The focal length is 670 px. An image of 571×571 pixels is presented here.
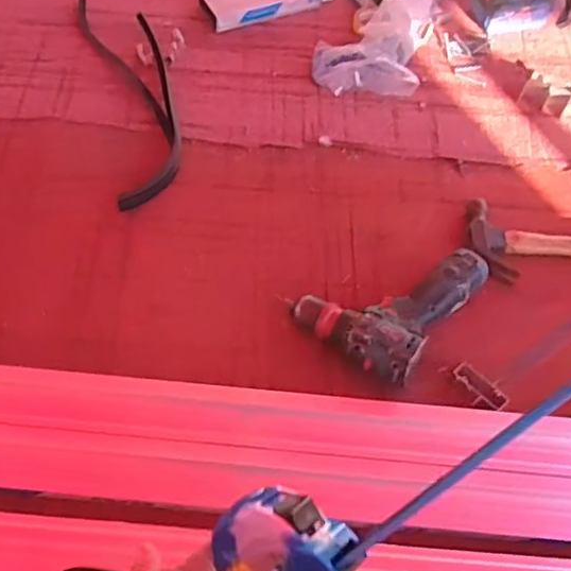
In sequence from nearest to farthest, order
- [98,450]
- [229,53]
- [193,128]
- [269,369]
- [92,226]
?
[98,450], [269,369], [92,226], [193,128], [229,53]

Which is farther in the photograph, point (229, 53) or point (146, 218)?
point (229, 53)

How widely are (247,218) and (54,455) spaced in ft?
1.30

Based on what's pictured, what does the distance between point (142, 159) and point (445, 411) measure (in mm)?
529

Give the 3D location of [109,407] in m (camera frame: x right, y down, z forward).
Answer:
(-0.191, 0.132, 0.705)

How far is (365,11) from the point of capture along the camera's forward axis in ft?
3.82

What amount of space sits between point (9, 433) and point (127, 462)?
13.0 centimetres

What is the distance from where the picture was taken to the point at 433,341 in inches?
34.88

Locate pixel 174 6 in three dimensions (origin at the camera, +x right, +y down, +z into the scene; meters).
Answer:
(-0.179, -0.438, 1.117)

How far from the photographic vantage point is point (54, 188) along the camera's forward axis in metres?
0.89

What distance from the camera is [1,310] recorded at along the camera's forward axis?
767mm

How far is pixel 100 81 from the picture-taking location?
102.3 centimetres

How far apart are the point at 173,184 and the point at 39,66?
0.31 m

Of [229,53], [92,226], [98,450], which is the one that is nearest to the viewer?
[98,450]

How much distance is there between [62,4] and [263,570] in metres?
1.03

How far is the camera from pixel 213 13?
1.10 meters

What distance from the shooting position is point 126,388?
72.0 centimetres

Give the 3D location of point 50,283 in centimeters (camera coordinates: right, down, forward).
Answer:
(-28.2, -0.1, 79.0)

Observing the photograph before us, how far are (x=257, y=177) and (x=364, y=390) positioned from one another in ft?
1.15

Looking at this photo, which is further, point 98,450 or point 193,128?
point 193,128

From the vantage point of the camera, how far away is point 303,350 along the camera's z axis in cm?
77.6

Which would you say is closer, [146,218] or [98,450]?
[98,450]

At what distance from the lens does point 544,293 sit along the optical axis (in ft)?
2.82
